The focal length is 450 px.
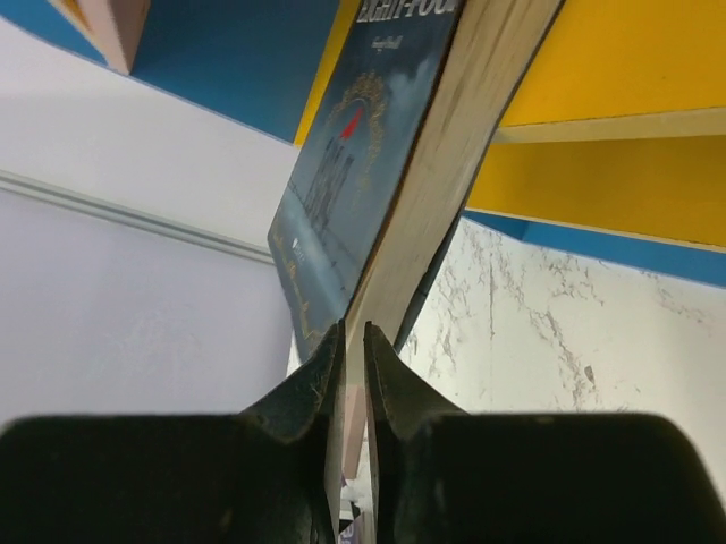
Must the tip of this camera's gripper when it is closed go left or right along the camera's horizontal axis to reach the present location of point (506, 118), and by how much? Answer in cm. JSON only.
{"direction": "right", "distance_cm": 4.8}

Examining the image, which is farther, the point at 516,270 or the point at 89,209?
the point at 89,209

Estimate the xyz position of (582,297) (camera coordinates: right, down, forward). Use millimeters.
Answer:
(203, 22, 404)

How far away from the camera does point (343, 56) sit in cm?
23.8

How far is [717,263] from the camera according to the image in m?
0.311

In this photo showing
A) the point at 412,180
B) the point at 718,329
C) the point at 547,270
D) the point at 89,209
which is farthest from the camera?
the point at 89,209

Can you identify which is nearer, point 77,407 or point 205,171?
point 205,171

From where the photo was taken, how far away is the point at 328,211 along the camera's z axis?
194 mm

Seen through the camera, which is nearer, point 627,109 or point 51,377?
point 627,109

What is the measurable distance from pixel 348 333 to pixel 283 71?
25.1 centimetres

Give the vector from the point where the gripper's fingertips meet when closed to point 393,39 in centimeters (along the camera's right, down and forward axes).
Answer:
(1.5, -11.6, 3.0)

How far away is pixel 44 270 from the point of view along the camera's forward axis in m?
0.818

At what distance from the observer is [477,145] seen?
0.468ft

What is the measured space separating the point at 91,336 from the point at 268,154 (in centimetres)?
50.2

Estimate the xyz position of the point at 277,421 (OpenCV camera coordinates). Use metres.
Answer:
(-0.014, 0.025, 0.074)

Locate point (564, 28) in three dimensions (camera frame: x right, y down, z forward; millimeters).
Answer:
(58, -69, 124)

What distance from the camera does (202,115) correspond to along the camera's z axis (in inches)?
23.62

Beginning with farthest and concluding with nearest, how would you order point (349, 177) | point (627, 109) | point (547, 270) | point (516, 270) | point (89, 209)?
point (89, 209) > point (516, 270) > point (547, 270) > point (349, 177) > point (627, 109)

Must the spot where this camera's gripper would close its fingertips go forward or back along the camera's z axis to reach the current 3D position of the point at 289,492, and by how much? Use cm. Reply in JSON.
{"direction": "back", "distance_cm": 9.5}

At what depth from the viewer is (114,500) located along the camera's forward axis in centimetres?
3.1

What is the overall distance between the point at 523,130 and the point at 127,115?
0.636 m

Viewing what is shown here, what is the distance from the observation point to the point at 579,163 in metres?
0.272

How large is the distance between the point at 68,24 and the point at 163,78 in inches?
2.32

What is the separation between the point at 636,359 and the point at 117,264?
891 mm

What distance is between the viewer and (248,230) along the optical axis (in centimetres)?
95.0

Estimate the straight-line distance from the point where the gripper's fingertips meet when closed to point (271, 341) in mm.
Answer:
901

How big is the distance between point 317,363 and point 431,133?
0.080 meters
